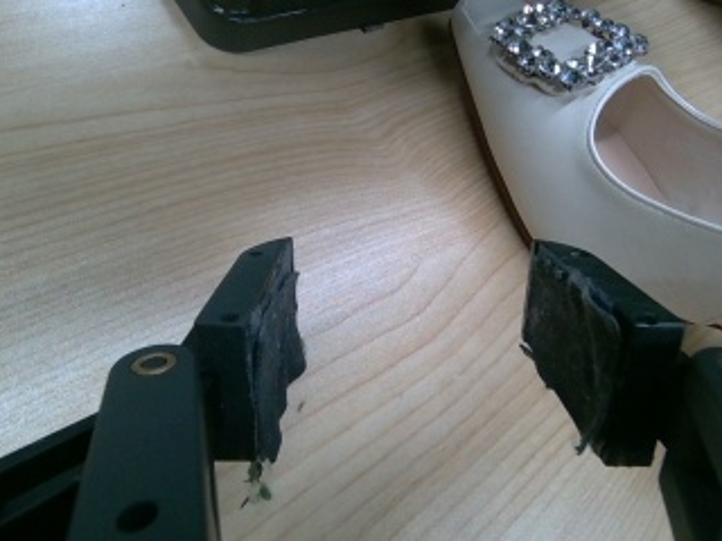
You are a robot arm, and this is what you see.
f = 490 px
How far back from the lens is the spot at (705, 506), in centimetres? Tell me briefly. The depth is 6.4 cm.
When you look at this picture and think about how far things are from the camera, which would you say is nearer, the spot at (705, 210) or the spot at (368, 264)? Tell me briefly. Looks like the spot at (368, 264).
What's the depth to the spot at (195, 364), in centimetres? Tell me briefly. That's 7.0 cm.
Of the two, the spot at (373, 30) and the spot at (720, 316), which one is farther back? Tell me briefly. I'd go with the spot at (373, 30).
Is the spot at (143, 194) in excess of 7 cm from the lens? (yes/no) yes
how far is the spot at (368, 264) from the spot at (373, 30) in real life
I need it in centimetres. Tell me briefly. Roughly 10.7 cm in a straight line.
